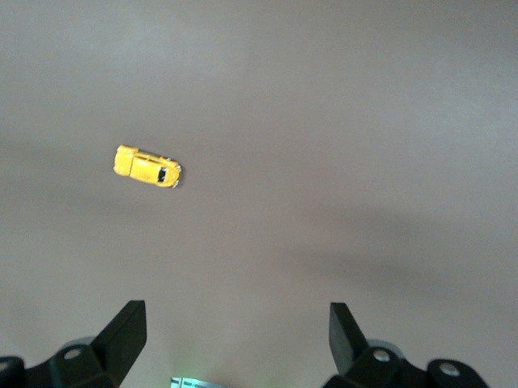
* **TCP correction for the yellow beetle car:** Left: 0.168 m, then up: 0.067 m
* **the yellow beetle car depth:** 0.487 m
